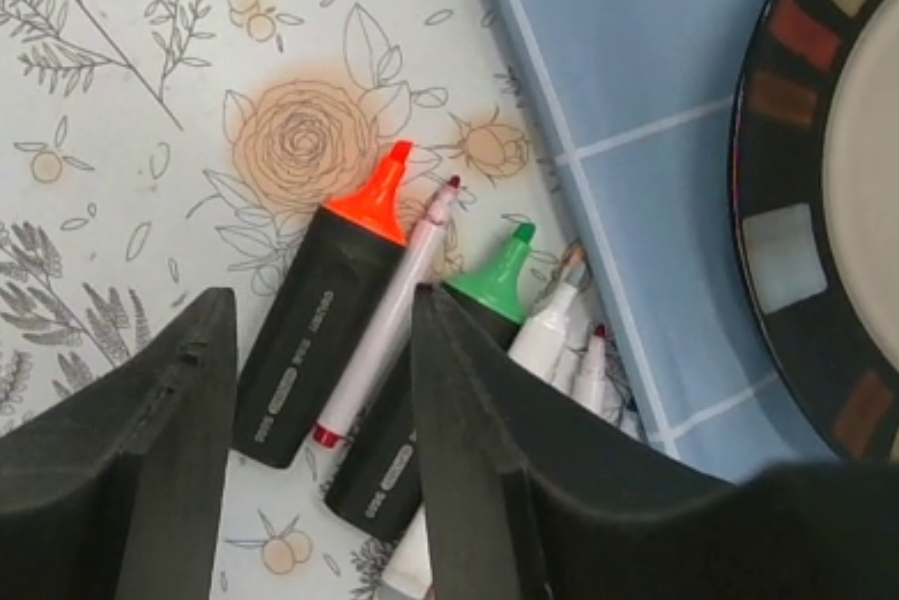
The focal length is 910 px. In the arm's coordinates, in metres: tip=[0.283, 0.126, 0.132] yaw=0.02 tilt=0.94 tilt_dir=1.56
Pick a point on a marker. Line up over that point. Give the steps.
Marker: pixel (348, 254)
Spot straight below the gripper: (316, 286)
Offset right in the image ≈ 0.009 m
Offset up in the image ≈ 0.009 m
Image right, in the arm's axes = (cos(yaw), sin(yaw)) = (cos(0.02), sin(0.02)) = (1.000, 0.020)
Image up, in the arm's axes = (-sin(yaw), cos(yaw)) = (-0.020, 1.000)
Move = offset right * image right + offset up * image up = 0.009 * (1.000, 0.020) + 0.009 * (-0.020, 1.000) = (0.009, 0.009) m
Goal = tip + move = (0.283, 0.126) + (0.009, 0.009) = (0.292, 0.135) m
Distance to move = sqrt(0.009^2 + 0.009^2) = 0.013 m
Lined up already (within 0.02 m)? 0.013 < 0.02, so yes
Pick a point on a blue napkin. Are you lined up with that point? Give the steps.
Blue napkin: pixel (631, 51)
Spot straight below the gripper: (316, 286)
Offset right in the image ≈ 0.092 m
Offset up in the image ≈ 0.068 m
Image right, in the arm's axes = (cos(yaw), sin(yaw)) = (cos(0.02), sin(0.02)) = (1.000, 0.020)
Image up, in the arm's axes = (-sin(yaw), cos(yaw)) = (-0.020, 1.000)
Move = offset right * image right + offset up * image up = 0.092 * (1.000, 0.020) + 0.068 * (-0.020, 1.000) = (0.091, 0.070) m
Goal = tip + move = (0.283, 0.126) + (0.091, 0.070) = (0.374, 0.196) m
Distance to move = sqrt(0.091^2 + 0.070^2) = 0.115 m
Lined up (within 0.02 m)? 0.115 >= 0.02, so no
